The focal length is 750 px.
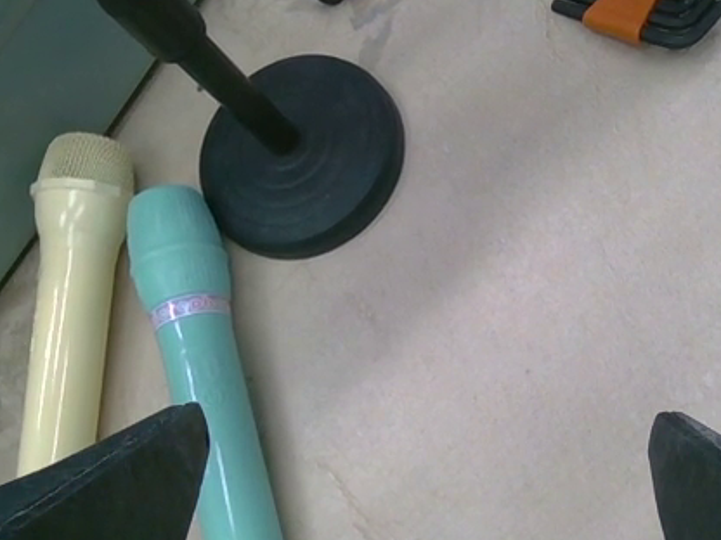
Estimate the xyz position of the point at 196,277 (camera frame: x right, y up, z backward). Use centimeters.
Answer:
(-7.5, -0.4, -36.1)

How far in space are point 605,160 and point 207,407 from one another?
0.21m

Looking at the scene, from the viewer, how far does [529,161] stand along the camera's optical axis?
35.3 cm

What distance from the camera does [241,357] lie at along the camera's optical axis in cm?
37.9

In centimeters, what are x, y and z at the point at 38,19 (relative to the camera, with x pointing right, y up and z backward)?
(-15.0, 11.8, -38.0)

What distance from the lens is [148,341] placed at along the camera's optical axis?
1.319 ft

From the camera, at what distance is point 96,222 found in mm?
394

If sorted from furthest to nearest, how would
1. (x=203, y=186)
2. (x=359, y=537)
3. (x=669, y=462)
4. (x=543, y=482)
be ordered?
(x=203, y=186), (x=359, y=537), (x=543, y=482), (x=669, y=462)

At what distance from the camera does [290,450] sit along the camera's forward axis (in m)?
0.35

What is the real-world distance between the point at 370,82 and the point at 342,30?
0.05m

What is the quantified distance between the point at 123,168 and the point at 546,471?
26.5 cm

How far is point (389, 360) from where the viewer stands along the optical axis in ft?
1.15

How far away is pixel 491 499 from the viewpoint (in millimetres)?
313

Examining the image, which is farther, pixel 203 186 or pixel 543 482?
pixel 203 186

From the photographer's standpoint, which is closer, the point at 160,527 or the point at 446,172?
the point at 160,527

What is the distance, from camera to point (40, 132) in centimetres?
41.1

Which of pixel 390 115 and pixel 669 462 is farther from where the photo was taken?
pixel 390 115

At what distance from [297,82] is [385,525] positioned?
22.4 cm

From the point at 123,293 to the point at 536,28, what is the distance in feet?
0.84

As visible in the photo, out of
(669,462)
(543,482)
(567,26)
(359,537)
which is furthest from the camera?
(567,26)

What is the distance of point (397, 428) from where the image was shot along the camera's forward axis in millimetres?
338

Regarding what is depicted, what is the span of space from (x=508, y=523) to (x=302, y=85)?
23.7cm

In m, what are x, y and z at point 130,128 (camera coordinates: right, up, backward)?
(-0.129, 0.080, -0.450)
